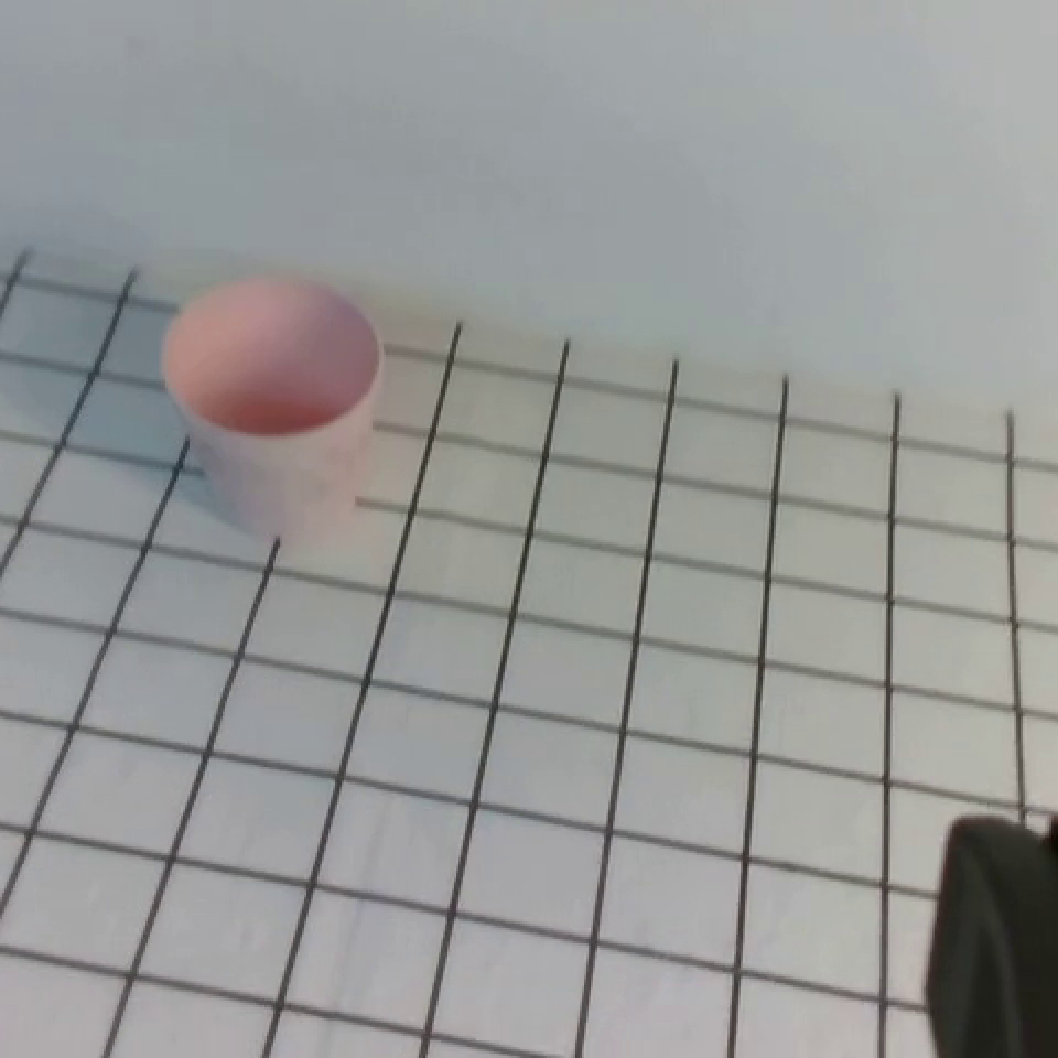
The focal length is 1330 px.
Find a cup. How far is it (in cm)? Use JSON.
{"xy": [274, 362], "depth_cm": 51.6}
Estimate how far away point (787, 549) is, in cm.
52.8
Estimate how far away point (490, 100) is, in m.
0.489
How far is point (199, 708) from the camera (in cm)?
47.6
